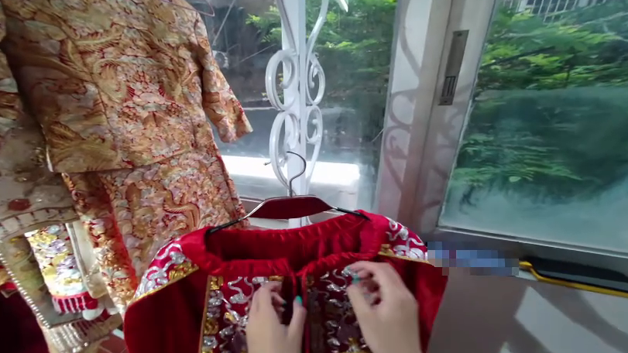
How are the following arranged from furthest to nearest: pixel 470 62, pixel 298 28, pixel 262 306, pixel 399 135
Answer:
pixel 399 135 > pixel 470 62 > pixel 262 306 > pixel 298 28

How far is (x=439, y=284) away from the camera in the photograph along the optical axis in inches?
19.39

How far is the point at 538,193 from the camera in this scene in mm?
694

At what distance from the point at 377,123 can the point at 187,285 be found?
1.973 feet

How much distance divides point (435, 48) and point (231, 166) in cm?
68.8

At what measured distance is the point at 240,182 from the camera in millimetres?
867

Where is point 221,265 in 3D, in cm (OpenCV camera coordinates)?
(-13.2, 16.6, 35.1)

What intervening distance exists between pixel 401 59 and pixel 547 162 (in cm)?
231.4

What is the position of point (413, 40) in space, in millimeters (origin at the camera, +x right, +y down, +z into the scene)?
(201, -371, 515)

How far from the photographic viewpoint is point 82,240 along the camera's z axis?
456 mm

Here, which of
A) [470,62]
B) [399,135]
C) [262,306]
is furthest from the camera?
[399,135]

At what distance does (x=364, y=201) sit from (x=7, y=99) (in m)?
0.808

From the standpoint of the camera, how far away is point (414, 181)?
71.0cm

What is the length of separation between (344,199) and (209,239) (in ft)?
1.732

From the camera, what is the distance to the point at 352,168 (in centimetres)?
137.2

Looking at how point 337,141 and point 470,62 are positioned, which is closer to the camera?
point 470,62

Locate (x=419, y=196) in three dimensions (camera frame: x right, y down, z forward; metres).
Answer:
(0.267, 0.064, 0.731)

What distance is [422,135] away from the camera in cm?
63.4

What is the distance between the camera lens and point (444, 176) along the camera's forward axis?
2.245ft

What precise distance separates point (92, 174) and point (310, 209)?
38.4 centimetres

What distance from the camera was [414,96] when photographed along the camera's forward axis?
1.918 ft

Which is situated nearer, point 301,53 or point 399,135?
point 301,53
